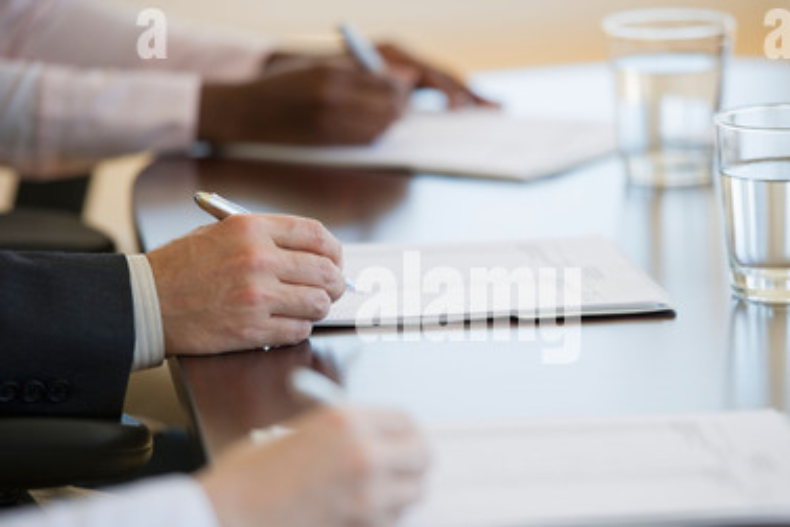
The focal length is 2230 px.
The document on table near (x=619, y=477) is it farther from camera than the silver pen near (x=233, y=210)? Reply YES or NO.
NO

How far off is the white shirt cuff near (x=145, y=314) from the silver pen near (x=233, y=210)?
approximately 0.12 m

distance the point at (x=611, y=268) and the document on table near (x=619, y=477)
approximately 0.37 m

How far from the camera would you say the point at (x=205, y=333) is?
approximately 1.38 m

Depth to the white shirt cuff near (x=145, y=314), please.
approximately 1.40 m

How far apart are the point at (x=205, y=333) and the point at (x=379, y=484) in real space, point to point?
approximately 0.31 m

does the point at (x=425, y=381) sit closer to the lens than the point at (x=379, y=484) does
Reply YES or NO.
NO

